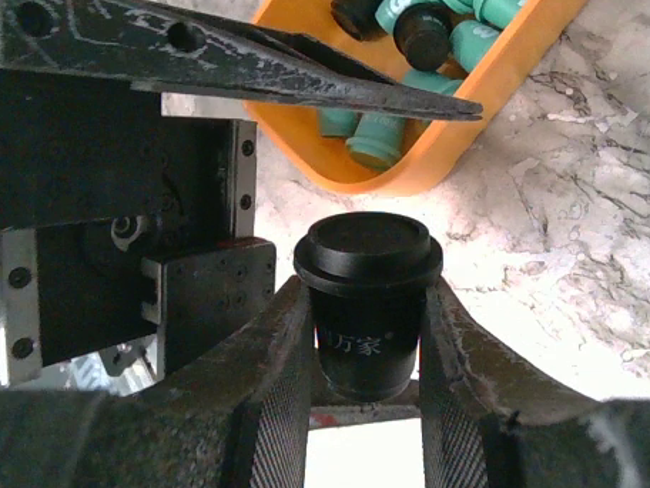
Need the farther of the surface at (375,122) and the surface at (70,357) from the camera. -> surface at (375,122)
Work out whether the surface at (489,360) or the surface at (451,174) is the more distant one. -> surface at (451,174)
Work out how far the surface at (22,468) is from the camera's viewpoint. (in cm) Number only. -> 3.3
